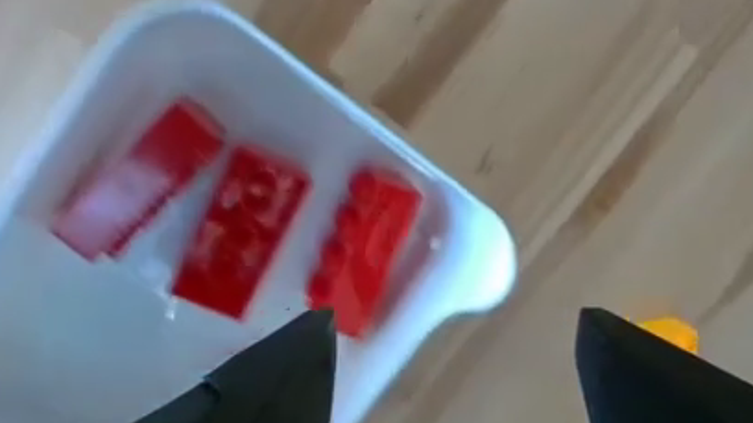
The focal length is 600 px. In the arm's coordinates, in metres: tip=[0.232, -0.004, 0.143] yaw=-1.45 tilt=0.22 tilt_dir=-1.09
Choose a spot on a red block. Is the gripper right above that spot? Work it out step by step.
Red block: pixel (262, 191)
Spot straight below the gripper: (368, 192)
Error right in the image ≈ -0.041 m
Error up in the image ≈ 0.002 m
Image right, in the arm's axes = (cos(yaw), sin(yaw)) = (cos(-1.45), sin(-1.45)) = (0.121, -0.993)
Image up, in the arm's axes = (-sin(yaw), cos(yaw)) = (0.993, 0.121)
Move = error right × image right + error up × image up = -0.041 × (0.121, -0.993) + 0.002 × (0.993, 0.121) = (-0.003, 0.041) m
Goal = tip + move = (0.232, -0.004) + (-0.003, 0.041) = (0.229, 0.037) m
Distance to move = √((-0.003)² + 0.041²) = 0.041 m
Lined up (within 0.02 m)? 0.041 ≥ 0.02, so no
